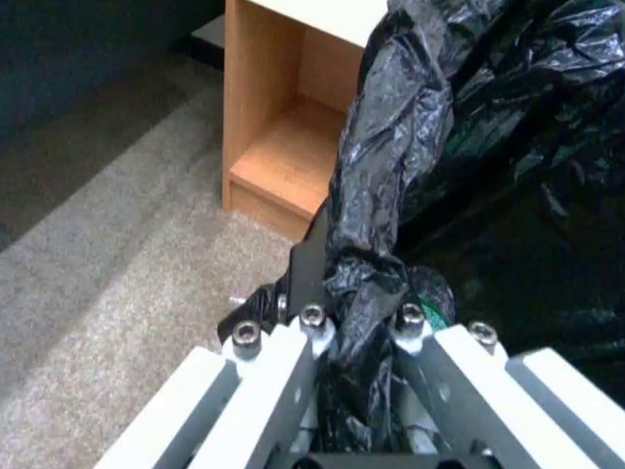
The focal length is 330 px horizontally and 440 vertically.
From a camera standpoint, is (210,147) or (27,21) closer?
(27,21)

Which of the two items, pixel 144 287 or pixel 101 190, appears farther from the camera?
pixel 101 190

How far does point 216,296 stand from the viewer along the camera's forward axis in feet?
1.622

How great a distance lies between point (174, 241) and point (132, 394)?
200mm

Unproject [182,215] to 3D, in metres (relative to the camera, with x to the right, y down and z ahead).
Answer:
(-0.228, -0.025, 0.577)

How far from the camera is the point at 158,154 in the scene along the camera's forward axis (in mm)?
660

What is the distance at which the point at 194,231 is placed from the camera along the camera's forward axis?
0.561 metres

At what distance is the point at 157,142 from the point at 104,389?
414 millimetres

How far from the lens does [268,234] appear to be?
0.589 meters

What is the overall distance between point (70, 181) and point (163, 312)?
0.286 meters

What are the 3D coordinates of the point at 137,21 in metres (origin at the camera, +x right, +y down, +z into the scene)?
(-0.234, -0.213, 0.438)

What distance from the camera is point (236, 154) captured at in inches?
22.13

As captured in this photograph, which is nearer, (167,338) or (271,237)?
(167,338)

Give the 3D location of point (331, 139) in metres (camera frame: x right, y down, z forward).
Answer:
(0.038, -0.148, 0.686)

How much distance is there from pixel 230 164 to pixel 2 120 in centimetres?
29.0

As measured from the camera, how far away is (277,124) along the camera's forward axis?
669 millimetres

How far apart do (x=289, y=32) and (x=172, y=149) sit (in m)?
0.294

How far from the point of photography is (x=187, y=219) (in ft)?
1.878

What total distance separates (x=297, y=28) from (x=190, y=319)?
46.9 cm

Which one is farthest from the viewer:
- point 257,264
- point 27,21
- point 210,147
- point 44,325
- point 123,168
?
point 210,147

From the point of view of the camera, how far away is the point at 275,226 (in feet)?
1.938

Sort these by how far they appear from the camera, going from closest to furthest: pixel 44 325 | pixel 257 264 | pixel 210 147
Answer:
pixel 44 325 < pixel 257 264 < pixel 210 147

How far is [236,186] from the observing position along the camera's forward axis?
580mm
